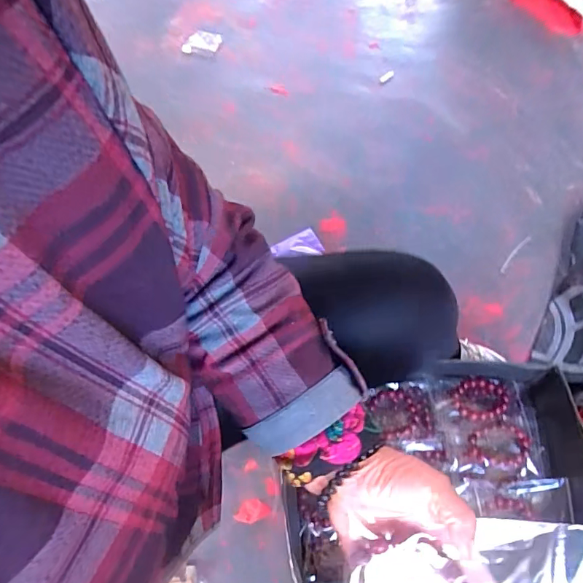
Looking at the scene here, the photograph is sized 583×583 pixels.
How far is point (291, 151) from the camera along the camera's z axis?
3.569 ft

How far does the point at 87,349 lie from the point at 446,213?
36.58 inches

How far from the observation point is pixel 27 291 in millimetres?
178

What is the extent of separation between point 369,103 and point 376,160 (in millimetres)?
136

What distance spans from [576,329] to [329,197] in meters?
0.557

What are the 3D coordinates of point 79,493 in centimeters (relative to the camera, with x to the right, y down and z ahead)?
(-9.3, 9.0, 20.3)

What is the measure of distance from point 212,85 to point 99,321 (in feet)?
3.673

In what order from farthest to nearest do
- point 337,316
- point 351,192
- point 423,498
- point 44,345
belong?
point 351,192
point 337,316
point 423,498
point 44,345

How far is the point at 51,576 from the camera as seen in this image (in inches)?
7.62

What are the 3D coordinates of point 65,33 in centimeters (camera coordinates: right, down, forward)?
(-7.3, -8.1, 17.6)

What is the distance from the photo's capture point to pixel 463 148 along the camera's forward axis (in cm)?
106.8

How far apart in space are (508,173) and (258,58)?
0.618 metres

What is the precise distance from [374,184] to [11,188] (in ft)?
3.191

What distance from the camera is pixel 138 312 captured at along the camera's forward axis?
0.745 ft

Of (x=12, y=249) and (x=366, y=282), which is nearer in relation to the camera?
(x=12, y=249)

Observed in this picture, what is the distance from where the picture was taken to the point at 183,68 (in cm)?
125.7

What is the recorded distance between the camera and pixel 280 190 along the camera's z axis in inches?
41.48

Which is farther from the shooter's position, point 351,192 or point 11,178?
point 351,192

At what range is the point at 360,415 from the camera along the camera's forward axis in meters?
0.335

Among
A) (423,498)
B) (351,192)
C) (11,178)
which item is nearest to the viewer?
(11,178)

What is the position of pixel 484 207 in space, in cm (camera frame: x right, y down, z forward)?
(40.9, -16.8, 100.8)

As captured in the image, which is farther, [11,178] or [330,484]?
[330,484]

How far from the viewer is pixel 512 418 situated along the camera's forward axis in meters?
0.694
